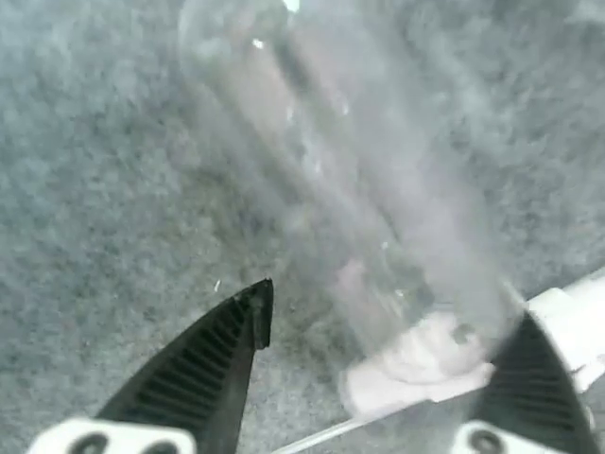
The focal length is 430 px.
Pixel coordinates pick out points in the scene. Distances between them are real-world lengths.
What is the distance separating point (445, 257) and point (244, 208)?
6.3 centimetres

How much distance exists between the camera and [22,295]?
0.131m

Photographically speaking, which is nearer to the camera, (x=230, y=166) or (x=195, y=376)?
(x=195, y=376)

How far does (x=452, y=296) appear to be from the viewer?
0.135m

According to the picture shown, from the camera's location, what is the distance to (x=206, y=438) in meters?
0.080

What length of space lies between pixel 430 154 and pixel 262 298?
65 millimetres

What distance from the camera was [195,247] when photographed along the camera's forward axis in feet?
0.421

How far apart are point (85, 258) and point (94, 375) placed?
1.60 inches

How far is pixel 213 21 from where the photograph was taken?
110 millimetres

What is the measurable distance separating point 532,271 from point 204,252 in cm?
10.2

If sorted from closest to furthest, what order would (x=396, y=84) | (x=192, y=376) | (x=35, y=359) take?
(x=192, y=376) → (x=396, y=84) → (x=35, y=359)

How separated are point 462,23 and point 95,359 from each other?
0.488 feet

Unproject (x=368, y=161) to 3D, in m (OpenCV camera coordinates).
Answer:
(0.016, -0.019, 0.122)

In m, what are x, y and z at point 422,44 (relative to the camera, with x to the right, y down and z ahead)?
(0.030, -0.049, 0.114)

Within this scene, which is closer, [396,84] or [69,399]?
[396,84]

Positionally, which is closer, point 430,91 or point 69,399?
point 430,91

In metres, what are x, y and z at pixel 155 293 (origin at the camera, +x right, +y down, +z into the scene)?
(-0.048, 0.021, 0.133)

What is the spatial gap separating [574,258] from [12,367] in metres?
0.183

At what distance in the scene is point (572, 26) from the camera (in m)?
0.115

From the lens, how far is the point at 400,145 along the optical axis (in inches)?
4.78

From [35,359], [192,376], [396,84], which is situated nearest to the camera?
[192,376]

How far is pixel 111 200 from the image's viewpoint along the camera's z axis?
0.123 metres

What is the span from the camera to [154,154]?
12.0 cm
